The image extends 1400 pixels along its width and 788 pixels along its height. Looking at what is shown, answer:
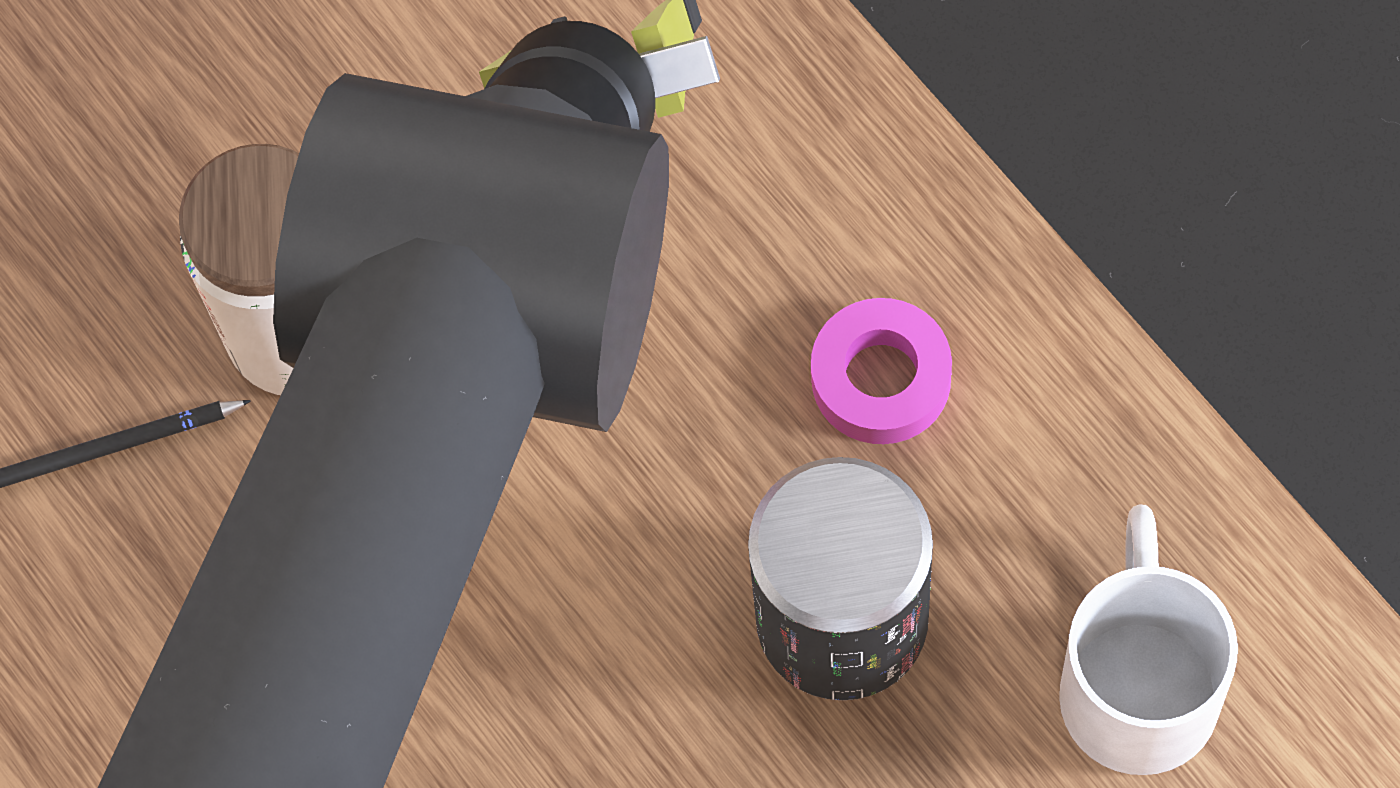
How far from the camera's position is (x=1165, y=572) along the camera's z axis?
1.428 m

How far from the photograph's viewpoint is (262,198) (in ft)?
4.744

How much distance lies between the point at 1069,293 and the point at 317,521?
0.589 meters

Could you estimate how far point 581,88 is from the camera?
1263 millimetres

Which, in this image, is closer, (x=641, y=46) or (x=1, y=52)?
(x=641, y=46)

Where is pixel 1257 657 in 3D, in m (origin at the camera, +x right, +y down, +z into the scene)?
(0.238, 0.112, 1.493)

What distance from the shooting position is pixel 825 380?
1.526 meters

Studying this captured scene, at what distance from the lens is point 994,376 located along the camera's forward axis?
5.063 feet

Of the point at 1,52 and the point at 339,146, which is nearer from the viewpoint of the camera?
the point at 339,146

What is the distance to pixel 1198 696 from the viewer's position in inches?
58.44

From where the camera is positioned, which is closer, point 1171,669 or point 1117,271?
point 1171,669

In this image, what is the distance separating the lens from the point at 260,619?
101.8cm

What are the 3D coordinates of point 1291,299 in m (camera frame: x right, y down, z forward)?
(0.391, -0.062, 2.313)

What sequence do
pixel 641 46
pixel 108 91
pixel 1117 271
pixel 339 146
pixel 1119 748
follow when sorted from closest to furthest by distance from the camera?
1. pixel 339 146
2. pixel 641 46
3. pixel 1119 748
4. pixel 108 91
5. pixel 1117 271

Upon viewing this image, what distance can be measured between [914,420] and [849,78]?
0.176 m

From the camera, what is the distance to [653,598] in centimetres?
151.5

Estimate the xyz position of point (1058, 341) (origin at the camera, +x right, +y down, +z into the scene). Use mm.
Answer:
(158, -23, 1548)

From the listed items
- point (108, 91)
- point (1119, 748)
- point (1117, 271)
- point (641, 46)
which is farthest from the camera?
point (1117, 271)

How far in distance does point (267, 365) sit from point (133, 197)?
0.130 metres

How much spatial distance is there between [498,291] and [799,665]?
0.389 meters

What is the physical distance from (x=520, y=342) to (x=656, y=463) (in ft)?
1.403

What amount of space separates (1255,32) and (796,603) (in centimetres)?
109.4

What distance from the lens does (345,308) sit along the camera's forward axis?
1.106 metres
